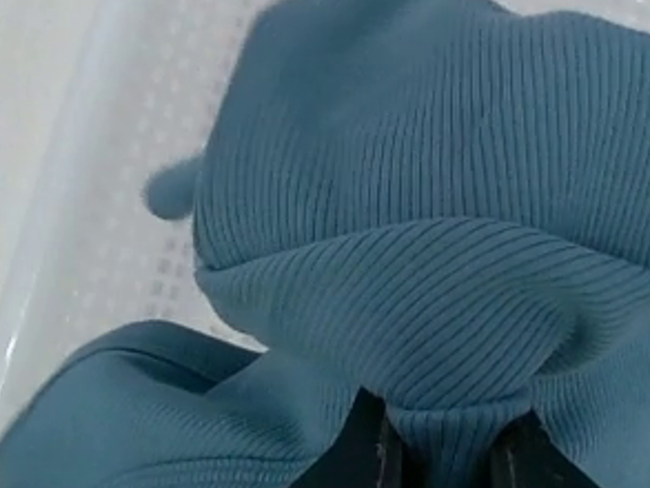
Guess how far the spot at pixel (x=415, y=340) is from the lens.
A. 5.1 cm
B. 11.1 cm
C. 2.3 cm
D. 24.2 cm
B
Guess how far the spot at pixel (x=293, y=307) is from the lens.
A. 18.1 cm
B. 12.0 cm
B
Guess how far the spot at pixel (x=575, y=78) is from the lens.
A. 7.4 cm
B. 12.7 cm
B
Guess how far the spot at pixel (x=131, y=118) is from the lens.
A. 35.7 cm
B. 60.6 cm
A
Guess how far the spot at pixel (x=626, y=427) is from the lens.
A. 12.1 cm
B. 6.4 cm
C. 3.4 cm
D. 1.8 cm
A
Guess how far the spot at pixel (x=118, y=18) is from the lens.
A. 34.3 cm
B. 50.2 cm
A
